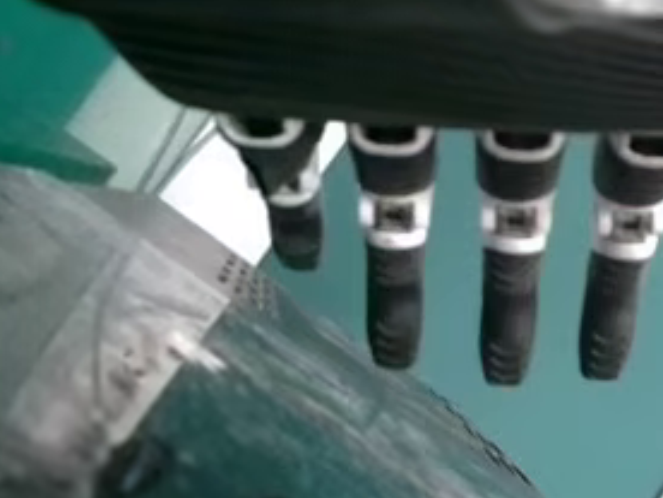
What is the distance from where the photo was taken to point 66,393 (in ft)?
0.45

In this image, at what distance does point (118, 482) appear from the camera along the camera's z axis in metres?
0.12

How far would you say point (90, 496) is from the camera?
109 mm

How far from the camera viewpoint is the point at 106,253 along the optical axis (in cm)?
25.9

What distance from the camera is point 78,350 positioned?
6.31 inches

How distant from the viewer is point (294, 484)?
0.17 metres

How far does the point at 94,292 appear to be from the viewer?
211mm

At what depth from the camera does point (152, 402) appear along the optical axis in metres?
0.16

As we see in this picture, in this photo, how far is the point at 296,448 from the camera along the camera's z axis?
0.20 meters
